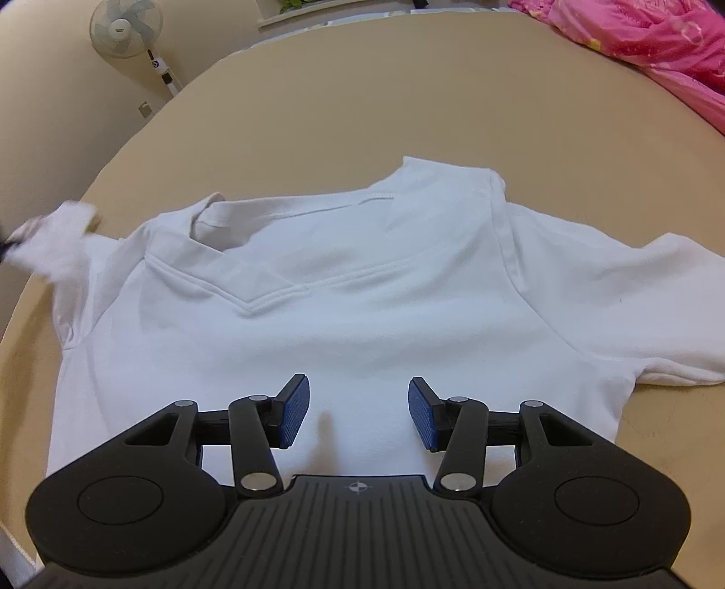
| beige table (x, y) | [362, 91] |
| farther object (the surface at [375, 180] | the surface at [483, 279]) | surface at [375, 180] |
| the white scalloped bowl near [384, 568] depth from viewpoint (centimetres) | Not in frame. |
